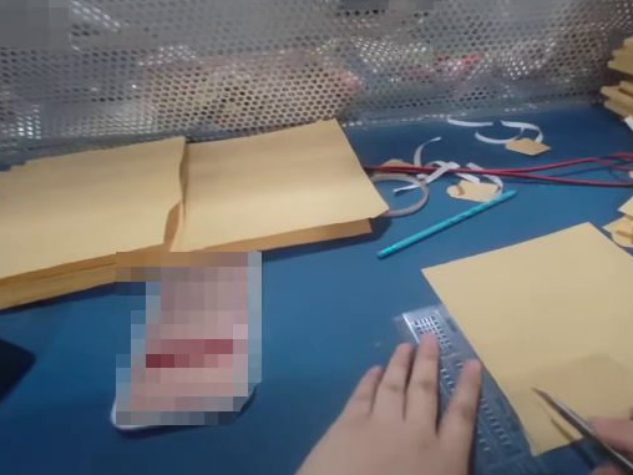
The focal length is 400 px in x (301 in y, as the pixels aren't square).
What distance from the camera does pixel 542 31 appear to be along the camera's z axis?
1.865ft

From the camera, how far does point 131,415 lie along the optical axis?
11.42 inches

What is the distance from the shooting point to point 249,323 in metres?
0.31

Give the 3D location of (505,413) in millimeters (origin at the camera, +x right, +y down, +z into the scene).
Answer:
(116, 141, 248)

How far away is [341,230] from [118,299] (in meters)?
0.20

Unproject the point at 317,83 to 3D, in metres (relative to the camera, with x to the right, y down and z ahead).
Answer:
(0.003, -0.323, 0.608)

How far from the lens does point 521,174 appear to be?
0.41 metres

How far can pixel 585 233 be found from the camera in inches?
13.22

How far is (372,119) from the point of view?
574 millimetres

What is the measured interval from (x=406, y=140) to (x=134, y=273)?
37.4 centimetres

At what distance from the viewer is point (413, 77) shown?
59.2 centimetres

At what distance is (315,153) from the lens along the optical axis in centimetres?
50.4

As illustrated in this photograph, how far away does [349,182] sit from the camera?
1.484ft

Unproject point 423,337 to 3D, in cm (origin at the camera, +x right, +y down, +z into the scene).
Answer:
(7.8, 9.4, 29.4)
